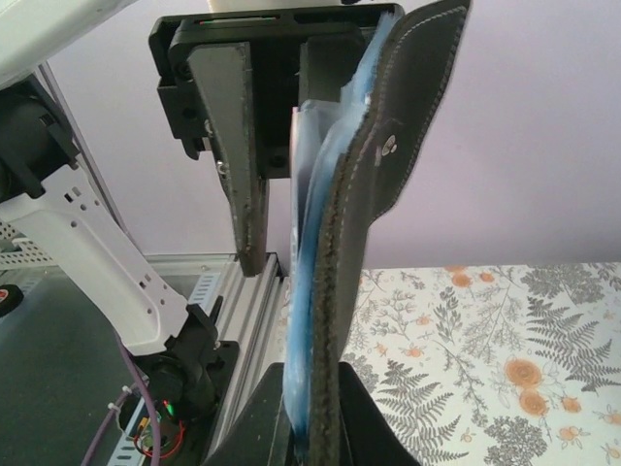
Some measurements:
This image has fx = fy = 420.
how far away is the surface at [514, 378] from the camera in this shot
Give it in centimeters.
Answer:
50.5 cm
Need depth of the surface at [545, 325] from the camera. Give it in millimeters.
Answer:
559 mm
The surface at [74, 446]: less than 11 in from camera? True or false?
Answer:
False
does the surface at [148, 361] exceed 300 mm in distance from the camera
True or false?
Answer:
True
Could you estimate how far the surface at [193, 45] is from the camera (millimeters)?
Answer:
149 mm
